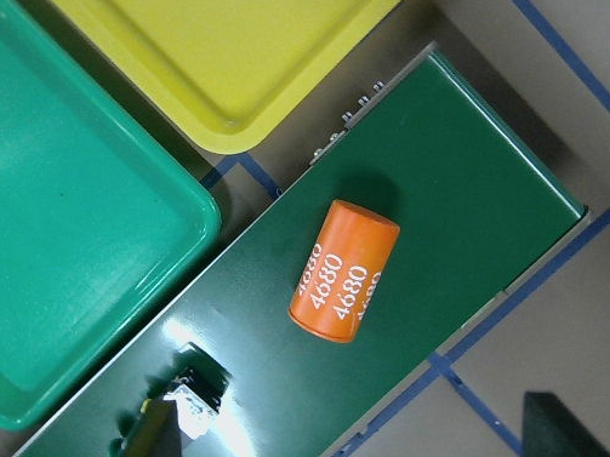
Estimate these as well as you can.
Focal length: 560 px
- Estimate depth: the spot at pixel <147, 393>. Measure in inches.
- Approx. 15.6 inches
- I need to know: is the spot at pixel <442, 107> nearer the camera than the spot at pixel <140, 101> is? (Y/N)
- Y
- How far away from the viewer does the spot at pixel <302, 422> sit, in inches?
- Approx. 15.6 inches
- Give the depth of the spot at pixel <340, 43> relative to the camera. Measure in inches.
- Approx. 15.7 inches
- Tell me how far into the scene the spot at pixel <267, 115> sits, measured from the camera. Measure in inches.
- Approx. 16.0 inches
- Is the camera more than 6 inches away from the spot at pixel <107, 413>? (Y/N)
- Y
